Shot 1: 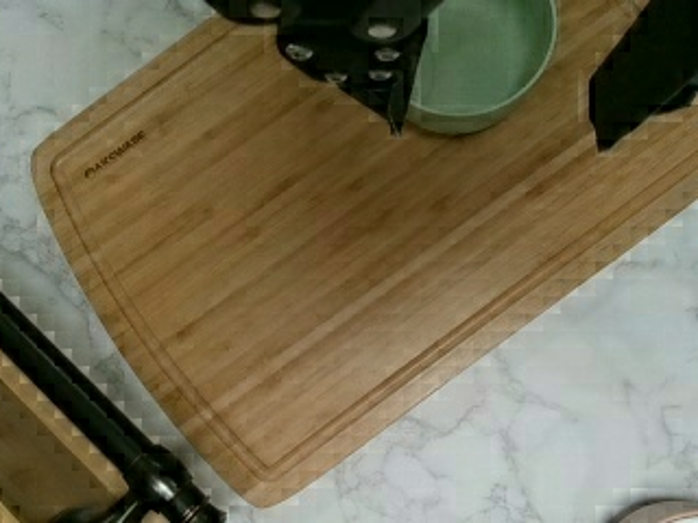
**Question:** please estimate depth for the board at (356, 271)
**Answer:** 43.7 centimeters

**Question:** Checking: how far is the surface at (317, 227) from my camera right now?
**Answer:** 44.3 centimeters

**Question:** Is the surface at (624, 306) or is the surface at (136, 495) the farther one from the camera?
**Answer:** the surface at (624, 306)

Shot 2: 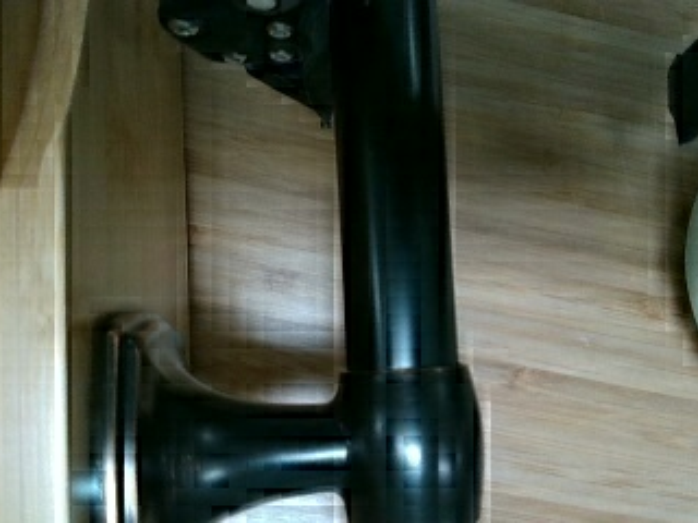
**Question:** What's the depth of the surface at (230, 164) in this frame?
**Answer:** 19.5 centimeters

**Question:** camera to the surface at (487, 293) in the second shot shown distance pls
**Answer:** 19.9 centimeters

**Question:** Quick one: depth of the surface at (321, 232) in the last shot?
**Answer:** 19.5 centimeters

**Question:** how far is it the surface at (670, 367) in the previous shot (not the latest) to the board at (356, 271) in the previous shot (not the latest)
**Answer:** 21.2 centimeters

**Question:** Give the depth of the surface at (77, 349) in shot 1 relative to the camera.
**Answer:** 45.2 centimeters

